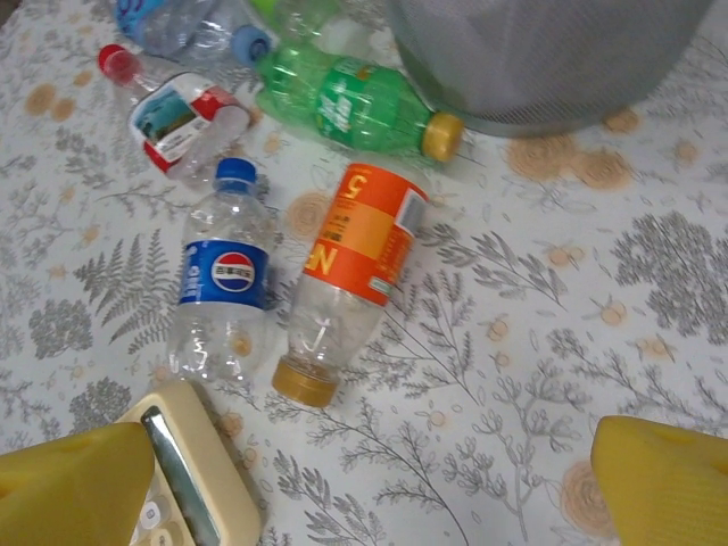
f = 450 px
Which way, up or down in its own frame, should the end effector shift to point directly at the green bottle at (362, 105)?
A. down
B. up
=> B.
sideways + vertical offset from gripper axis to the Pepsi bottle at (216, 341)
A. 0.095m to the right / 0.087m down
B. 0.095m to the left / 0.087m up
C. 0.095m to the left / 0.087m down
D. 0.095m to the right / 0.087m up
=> C.
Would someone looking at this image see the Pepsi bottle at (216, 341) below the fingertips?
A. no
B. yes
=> A.
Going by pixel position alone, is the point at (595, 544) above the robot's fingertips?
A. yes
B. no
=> B.
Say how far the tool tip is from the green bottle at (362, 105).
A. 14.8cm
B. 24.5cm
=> B.
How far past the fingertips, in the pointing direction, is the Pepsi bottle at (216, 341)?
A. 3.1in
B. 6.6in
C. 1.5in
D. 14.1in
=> B.
